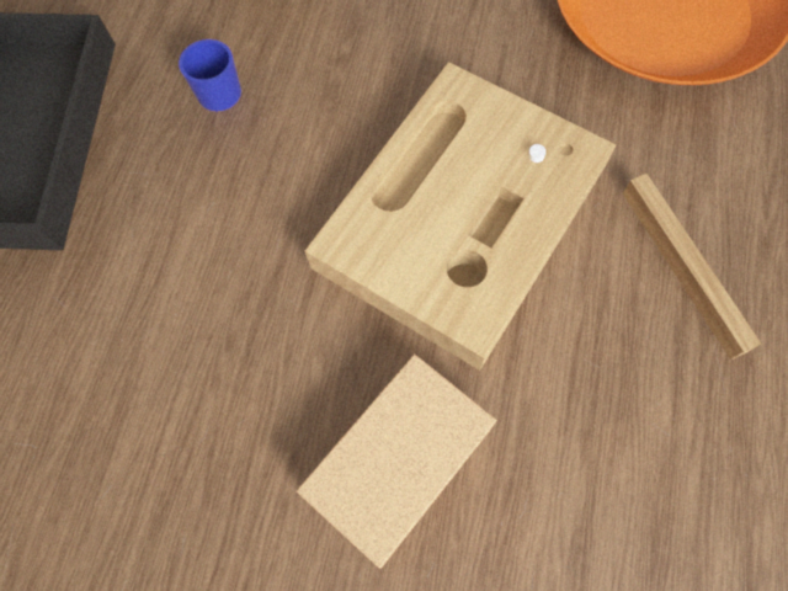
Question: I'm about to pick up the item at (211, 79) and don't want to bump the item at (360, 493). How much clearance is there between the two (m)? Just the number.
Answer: 0.29

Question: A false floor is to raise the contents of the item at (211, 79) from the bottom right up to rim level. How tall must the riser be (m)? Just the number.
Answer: 0.04

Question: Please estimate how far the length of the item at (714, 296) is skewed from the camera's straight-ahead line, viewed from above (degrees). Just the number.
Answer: 20

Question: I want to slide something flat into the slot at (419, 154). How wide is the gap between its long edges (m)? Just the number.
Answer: 0.03

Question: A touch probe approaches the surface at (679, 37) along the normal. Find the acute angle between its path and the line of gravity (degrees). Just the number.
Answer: 0

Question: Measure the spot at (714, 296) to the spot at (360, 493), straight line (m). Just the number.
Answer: 0.30

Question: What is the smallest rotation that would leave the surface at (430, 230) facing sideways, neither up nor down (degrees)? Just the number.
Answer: 90

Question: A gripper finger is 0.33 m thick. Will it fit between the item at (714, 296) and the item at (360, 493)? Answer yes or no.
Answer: No

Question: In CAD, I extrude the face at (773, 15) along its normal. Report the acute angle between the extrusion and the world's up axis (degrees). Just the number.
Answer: 41

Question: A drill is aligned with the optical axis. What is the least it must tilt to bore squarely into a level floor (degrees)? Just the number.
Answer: 21

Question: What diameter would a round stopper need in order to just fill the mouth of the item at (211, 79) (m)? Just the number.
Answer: 0.04

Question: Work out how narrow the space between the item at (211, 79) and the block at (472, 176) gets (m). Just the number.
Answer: 0.15

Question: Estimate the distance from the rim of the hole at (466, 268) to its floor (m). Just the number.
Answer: 0.03

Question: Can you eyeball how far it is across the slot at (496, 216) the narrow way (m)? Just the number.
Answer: 0.02

